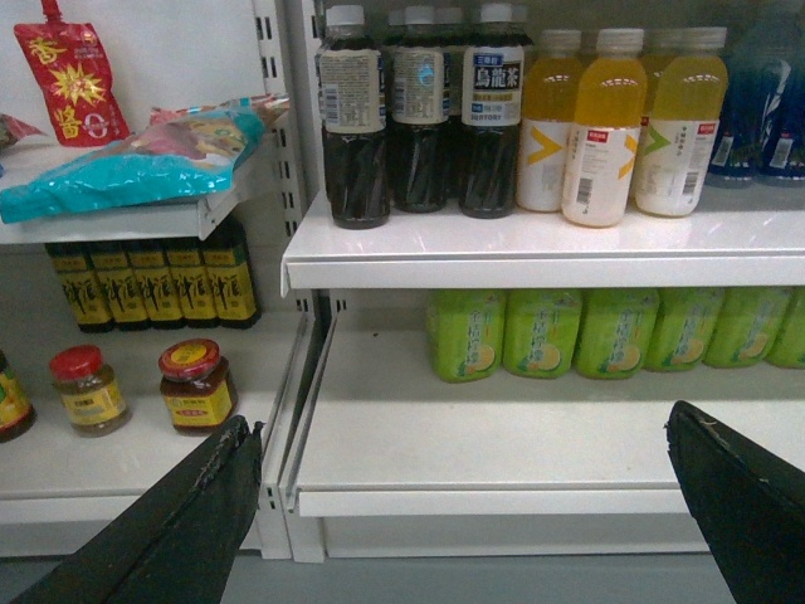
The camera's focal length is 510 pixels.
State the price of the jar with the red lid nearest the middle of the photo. Can't tell from the photo
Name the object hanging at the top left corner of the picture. A red sauce pouch
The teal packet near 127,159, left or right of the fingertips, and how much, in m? 0.251 left
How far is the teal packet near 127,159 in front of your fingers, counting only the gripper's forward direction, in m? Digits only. 0.371
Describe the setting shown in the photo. White store-style shelves stocked with packaged drinks and groceries.
